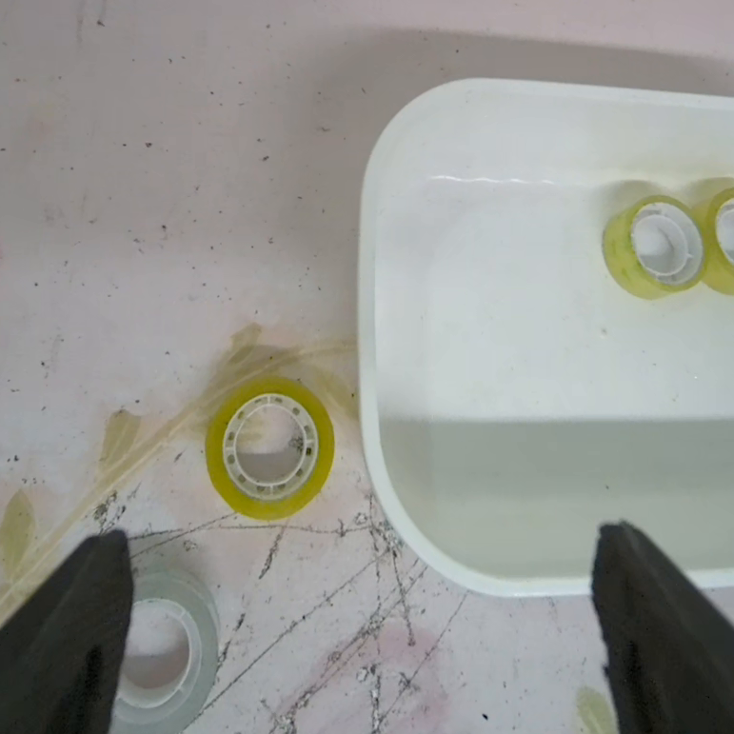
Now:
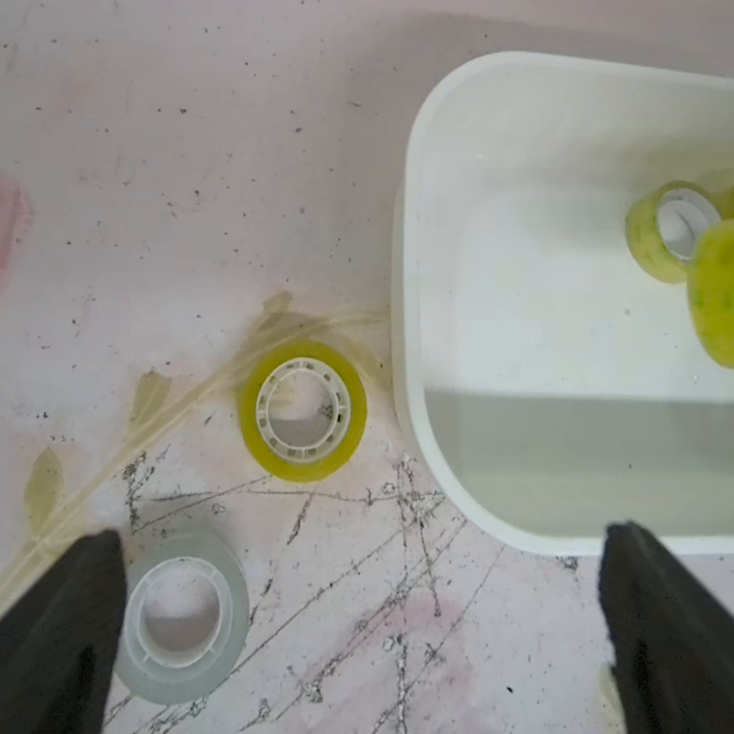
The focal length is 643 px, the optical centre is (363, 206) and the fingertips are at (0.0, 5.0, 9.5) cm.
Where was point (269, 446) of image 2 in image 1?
[237, 484]
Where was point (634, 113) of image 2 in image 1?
[605, 131]
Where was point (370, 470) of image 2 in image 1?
[342, 501]
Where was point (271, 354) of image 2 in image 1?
[239, 389]
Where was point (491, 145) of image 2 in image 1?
[458, 167]
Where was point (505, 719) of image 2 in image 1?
out of view
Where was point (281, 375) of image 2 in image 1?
[250, 410]
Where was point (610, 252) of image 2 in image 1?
[586, 270]
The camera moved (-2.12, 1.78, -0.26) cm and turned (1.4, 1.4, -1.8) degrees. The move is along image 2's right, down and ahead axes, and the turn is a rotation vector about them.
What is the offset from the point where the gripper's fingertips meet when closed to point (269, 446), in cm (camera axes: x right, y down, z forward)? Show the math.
Match in image 1: (237, 484)
Lens distortion: small
Without the rotation = (237, 484) rotated by (-1.4, -1.4, 1.8) degrees = (210, 500)
Parallax in x = 210 − 269 = -59 px
Pixels from centre = 210 − 363 = -153 px
Depth = (focal length × move right − pixels from centre × move ahead) / parallax = (643 × (-2.12) − (-153) × (-0.26)) / (-59) = (-1363.16 − 39.78) / (-59) = -1402.94 / (-59) = 23.8 cm
Right of the camera ≈ -3.5 cm
Down from the camera ≈ 8.3 cm
From the fingertips = (right, down, depth) − fingertips = (-3.5, 8.3, 23.8) − (0.0, 5.0, 9.5) = (-3.5, 3.3, 14.3) cm
Would closing now pinch that exact spot? no
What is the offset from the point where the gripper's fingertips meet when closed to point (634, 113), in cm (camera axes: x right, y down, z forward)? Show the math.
Match in image 1: (605, 131)
Lens distortion: small
Without the rotation = (605, 131) rotated by (-1.4, -1.4, 1.8) degrees = (589, 155)
Parallax in x = 589 − 634 = -45 px
Pixels from centre = 589 − 363 = 226 px
Depth = (focal length × move right − pixels from centre × move ahead) / parallax = (643 × (-2.12) − 226 × (-0.26)) / (-45) = (-1363.16 − (-58.76)) / (-45) = -1304.4 / (-45) = 29.0 cm
Right of the camera ≈ 12.2 cm
Down from the camera ≈ -3.9 cm
From the fingertips = (right, down, depth) − fingertips = (12.2, -3.9, 29.0) − (0.0, 5.0, 9.5) = (12.2, -8.9, 19.5) cm
Would closing now pinch that exact spot? no
